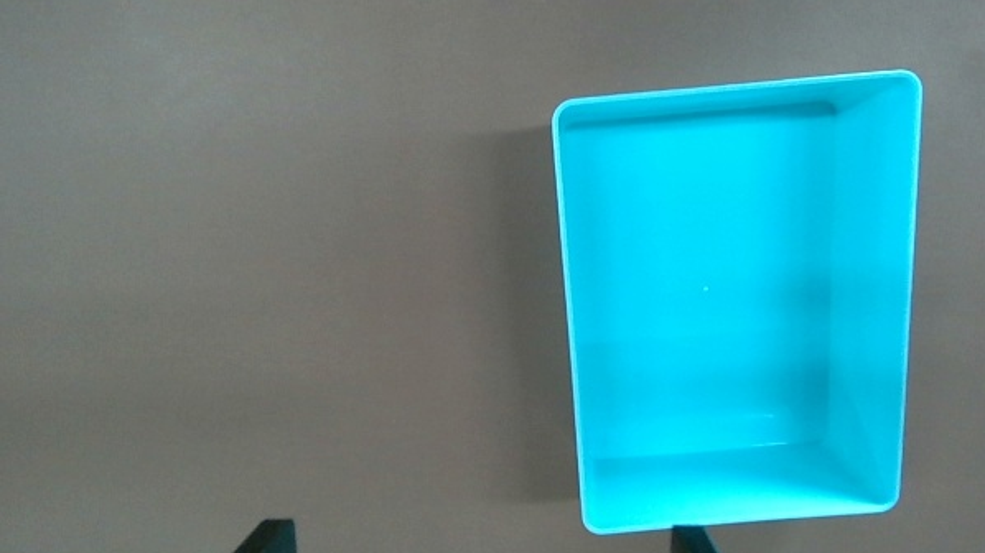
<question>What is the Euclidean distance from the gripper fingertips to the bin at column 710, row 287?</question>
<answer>0.423 metres away.</answer>
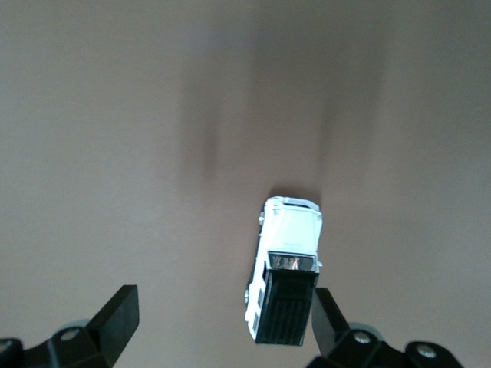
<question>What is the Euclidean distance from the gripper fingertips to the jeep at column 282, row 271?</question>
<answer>0.087 metres away.</answer>
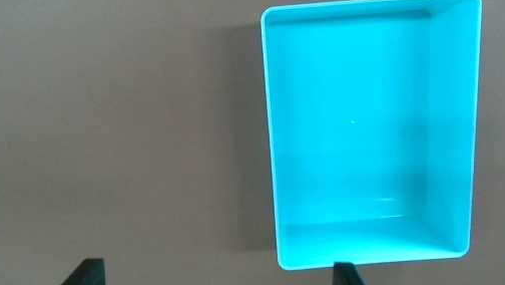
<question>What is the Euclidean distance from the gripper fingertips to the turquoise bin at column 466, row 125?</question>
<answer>0.414 metres away.</answer>
